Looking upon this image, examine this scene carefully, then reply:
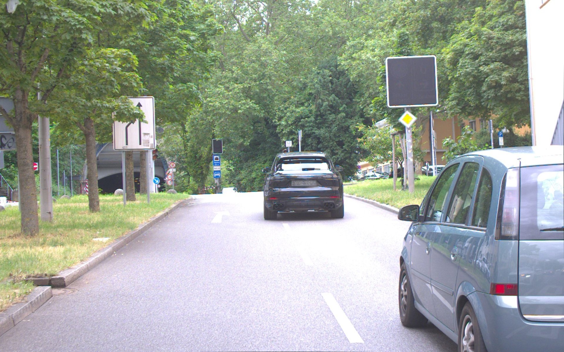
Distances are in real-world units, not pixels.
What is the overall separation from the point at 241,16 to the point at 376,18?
9624mm

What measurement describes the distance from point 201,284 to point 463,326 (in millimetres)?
6034

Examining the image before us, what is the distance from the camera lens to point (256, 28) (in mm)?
76270

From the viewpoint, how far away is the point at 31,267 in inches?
494

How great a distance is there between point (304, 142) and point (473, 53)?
38.8 meters

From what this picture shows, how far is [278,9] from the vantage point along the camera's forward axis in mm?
72304

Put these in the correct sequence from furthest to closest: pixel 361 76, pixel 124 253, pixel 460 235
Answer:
pixel 361 76 > pixel 124 253 > pixel 460 235

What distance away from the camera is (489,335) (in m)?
5.97

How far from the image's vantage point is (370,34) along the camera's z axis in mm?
70205

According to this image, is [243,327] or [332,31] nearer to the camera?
[243,327]

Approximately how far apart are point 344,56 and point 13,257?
190 feet

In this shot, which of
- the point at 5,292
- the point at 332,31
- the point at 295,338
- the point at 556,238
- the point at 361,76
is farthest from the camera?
the point at 332,31

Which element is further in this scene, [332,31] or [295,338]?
[332,31]

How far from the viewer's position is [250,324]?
9.35m

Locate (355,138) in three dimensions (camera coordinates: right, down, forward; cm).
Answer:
(515, -226, 6840)

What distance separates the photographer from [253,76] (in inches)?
2841

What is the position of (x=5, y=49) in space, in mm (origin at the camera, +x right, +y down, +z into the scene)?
(-5372, -2404, 19707)

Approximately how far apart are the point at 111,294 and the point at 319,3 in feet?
214

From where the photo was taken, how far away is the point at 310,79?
70.1 metres

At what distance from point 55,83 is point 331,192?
7.78 m

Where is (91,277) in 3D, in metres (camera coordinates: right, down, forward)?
(-2.46, 1.36, 13.12)

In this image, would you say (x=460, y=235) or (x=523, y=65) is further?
(x=523, y=65)

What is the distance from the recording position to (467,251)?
6.45 meters
